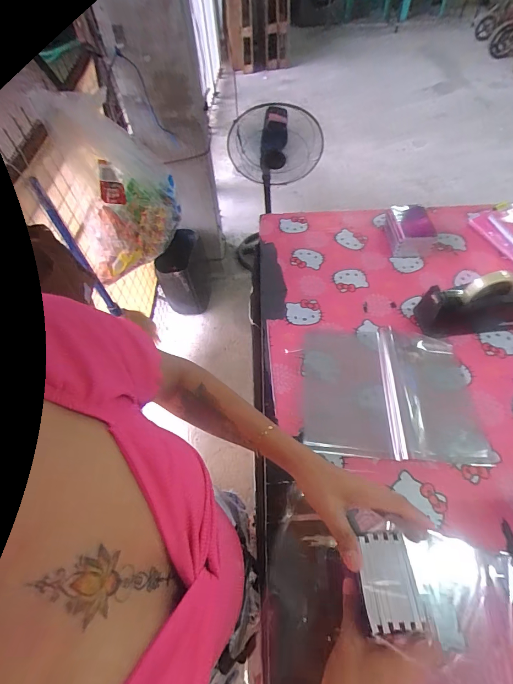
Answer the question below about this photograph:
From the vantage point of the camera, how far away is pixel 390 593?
373 millimetres

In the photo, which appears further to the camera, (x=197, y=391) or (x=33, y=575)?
(x=197, y=391)

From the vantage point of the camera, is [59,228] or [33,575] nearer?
[33,575]

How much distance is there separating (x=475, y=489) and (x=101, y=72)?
182.4 cm

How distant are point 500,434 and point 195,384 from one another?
0.548 metres

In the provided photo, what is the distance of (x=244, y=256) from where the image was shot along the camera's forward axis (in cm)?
234.4

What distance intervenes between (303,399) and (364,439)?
13.1cm

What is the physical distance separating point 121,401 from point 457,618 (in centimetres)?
53.4

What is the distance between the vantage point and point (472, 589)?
0.480 m

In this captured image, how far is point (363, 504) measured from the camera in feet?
1.293

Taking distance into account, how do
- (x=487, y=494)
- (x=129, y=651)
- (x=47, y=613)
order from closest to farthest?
(x=47, y=613)
(x=129, y=651)
(x=487, y=494)

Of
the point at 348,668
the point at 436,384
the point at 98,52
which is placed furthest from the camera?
the point at 98,52

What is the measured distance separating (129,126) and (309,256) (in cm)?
120.6

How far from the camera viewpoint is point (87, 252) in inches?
46.65

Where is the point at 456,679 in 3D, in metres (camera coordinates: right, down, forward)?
(0.252, 0.425, 0.432)

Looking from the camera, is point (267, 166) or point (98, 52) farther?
point (267, 166)

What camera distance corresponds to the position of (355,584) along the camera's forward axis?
0.407 m

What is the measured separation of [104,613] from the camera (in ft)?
0.694

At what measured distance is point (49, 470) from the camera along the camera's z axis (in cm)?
22.0

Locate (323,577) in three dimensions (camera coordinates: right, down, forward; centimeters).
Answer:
(9.7, 34.1, 49.6)

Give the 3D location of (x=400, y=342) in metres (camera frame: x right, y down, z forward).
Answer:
(0.307, 0.002, 0.729)

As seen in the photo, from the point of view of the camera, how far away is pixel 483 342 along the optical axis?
28.39 inches

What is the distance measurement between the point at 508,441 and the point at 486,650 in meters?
0.311
